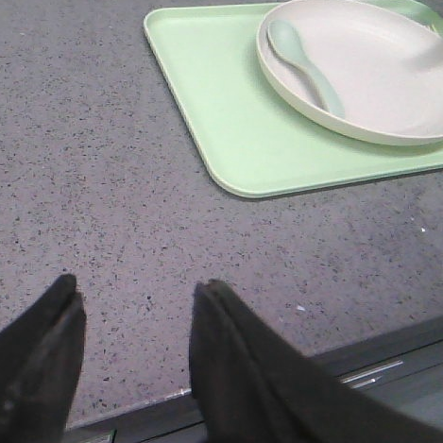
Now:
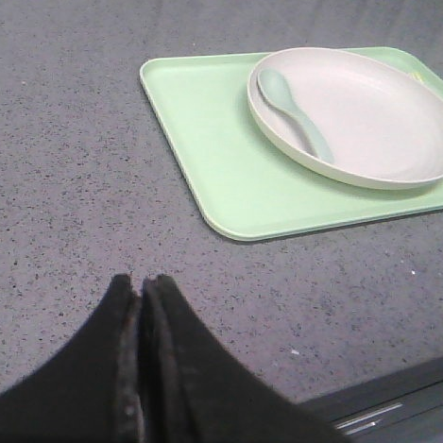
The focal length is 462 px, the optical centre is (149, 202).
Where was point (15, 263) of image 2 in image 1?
[17, 218]
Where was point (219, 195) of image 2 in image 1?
[226, 152]
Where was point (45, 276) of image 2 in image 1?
[48, 232]
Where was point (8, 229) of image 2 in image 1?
[9, 184]
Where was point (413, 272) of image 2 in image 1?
[423, 229]
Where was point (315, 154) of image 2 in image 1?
[326, 108]
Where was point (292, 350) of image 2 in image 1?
[298, 307]
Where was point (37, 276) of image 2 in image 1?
[40, 232]
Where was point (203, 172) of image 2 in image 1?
[209, 127]
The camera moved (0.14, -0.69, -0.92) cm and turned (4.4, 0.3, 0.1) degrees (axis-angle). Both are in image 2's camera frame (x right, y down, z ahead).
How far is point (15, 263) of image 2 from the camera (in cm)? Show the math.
Match in image 1: (17, 218)
Lens distortion: small
With the camera's turn undone = (17, 218) rotated by (-4.4, -0.3, -0.1) degrees = (14, 254)
Disparity in y = 254 - 263 = -9 px, too small to triangulate
Estimated depth ≈ 34.3 cm
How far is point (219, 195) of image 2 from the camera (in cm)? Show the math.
Match in image 1: (226, 152)
Lens distortion: small
With the camera's turn undone = (226, 152) rotated by (-4.4, -0.3, -0.1) degrees = (223, 188)
Disparity in y = 188 - 195 = -7 px, too small to triangulate
Estimated depth ≈ 40.9 cm
